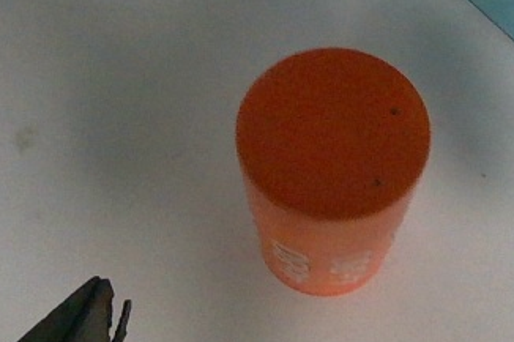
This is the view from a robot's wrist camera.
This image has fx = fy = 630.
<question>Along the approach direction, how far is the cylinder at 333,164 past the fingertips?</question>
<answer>4.4 centimeters.</answer>
